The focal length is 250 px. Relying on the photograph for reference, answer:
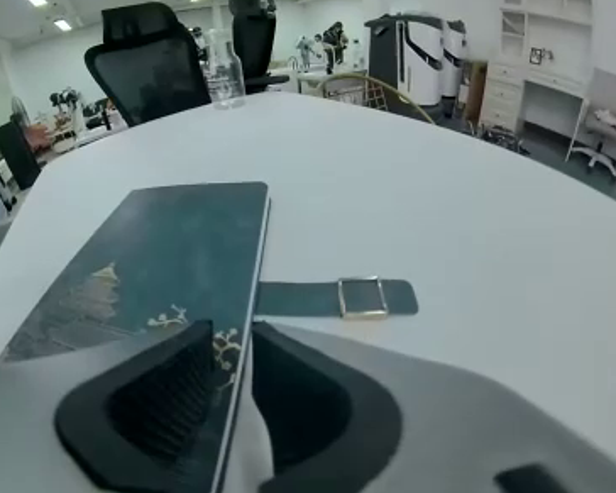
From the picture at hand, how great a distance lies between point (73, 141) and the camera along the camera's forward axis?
11.623 ft

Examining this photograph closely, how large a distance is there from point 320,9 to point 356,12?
95.1cm

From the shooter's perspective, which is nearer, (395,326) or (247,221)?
(395,326)

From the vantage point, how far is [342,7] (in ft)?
16.100

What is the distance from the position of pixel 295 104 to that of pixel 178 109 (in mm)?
698

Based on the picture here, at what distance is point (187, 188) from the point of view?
215 millimetres

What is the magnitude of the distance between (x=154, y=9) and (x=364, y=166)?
3.776 ft

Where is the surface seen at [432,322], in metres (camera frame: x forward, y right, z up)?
(0.136, 0.065, -0.040)

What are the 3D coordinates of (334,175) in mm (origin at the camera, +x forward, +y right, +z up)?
(247, 27, 68)

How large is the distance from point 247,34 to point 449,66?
2.521 meters

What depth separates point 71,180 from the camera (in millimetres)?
258

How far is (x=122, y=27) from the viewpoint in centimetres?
57.2

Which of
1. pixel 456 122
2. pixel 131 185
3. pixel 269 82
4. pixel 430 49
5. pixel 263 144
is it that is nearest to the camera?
pixel 131 185

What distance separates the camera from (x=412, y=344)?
0.128 m

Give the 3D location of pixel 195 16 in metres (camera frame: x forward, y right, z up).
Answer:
(4.094, -2.352, 5.474)

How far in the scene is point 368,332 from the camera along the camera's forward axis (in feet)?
0.432

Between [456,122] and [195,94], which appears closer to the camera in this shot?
[195,94]

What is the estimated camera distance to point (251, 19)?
0.834 m

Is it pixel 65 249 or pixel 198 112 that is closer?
pixel 65 249

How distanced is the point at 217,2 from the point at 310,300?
704.9 cm

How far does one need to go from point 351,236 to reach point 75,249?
226mm

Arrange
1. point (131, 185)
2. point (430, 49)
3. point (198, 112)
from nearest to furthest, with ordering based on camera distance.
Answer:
point (131, 185) < point (198, 112) < point (430, 49)

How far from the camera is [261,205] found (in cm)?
19.9
